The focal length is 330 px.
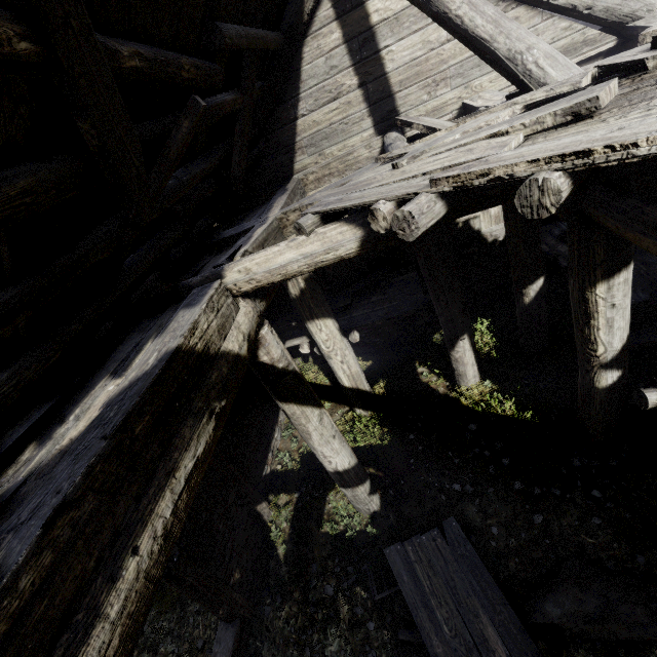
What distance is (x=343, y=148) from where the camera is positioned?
695cm

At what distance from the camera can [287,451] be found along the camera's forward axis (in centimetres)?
848

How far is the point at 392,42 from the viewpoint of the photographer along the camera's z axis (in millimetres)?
5855

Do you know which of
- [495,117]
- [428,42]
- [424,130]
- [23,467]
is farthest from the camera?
[428,42]

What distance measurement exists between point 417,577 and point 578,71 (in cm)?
747

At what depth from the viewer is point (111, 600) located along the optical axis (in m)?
1.72

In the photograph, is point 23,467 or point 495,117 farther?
point 495,117

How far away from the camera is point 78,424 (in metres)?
2.53

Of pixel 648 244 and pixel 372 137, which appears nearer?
pixel 648 244

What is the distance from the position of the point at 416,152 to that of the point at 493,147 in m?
1.07

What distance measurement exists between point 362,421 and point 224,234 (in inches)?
190

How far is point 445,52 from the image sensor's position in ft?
19.2

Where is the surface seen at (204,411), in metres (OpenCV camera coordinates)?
(-1.01, 0.68, 2.69)

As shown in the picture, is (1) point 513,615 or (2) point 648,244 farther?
(1) point 513,615

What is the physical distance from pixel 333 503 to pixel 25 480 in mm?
5890

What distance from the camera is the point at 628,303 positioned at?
374 centimetres

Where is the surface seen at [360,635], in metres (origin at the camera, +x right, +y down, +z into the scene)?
(0.58, 5.55, 5.93)

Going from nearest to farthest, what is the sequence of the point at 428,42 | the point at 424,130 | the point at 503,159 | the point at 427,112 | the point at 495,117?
the point at 503,159
the point at 495,117
the point at 424,130
the point at 428,42
the point at 427,112

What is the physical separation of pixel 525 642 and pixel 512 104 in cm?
700

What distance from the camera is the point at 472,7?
393 centimetres

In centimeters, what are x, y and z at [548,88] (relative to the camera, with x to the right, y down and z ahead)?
(211, -229, 314)

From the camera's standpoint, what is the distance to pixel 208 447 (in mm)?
2639

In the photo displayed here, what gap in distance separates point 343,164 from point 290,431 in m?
6.66
